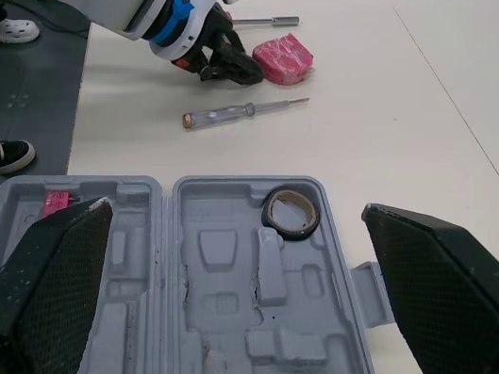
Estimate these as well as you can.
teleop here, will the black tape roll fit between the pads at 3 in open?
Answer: Yes
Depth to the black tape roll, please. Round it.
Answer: About 12 in
